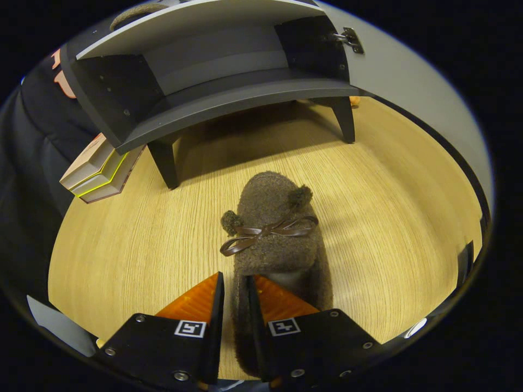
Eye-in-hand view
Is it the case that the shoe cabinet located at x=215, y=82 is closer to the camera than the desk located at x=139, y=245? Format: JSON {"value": false}
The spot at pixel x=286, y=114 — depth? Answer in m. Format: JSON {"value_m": 0.347}
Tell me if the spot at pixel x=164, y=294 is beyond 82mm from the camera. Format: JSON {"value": true}
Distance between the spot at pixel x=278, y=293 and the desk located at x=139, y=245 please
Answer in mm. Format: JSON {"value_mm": 202}
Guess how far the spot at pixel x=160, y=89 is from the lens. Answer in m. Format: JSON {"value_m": 0.308}
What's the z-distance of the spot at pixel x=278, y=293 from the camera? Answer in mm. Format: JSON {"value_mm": 102}
